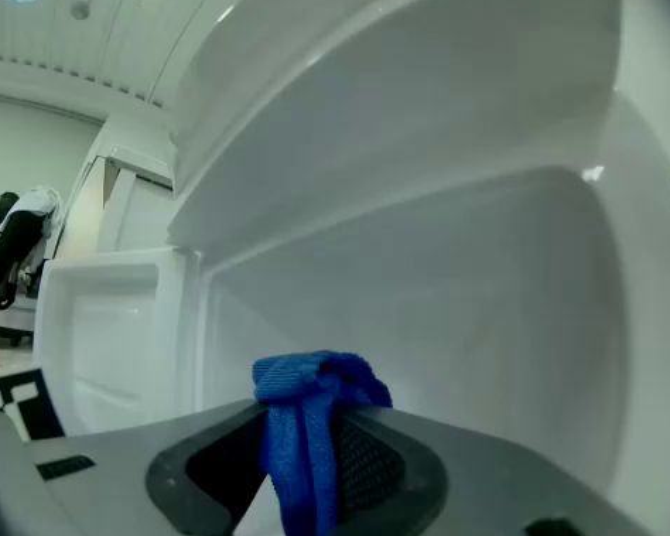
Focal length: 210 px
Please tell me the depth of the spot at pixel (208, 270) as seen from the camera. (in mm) 184mm.
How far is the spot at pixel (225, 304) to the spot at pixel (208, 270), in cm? 3.8cm.
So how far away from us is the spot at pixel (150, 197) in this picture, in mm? 518mm.
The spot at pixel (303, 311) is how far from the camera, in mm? 222mm.
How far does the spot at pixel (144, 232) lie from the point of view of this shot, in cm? 48.9cm.
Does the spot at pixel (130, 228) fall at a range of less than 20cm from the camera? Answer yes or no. No.
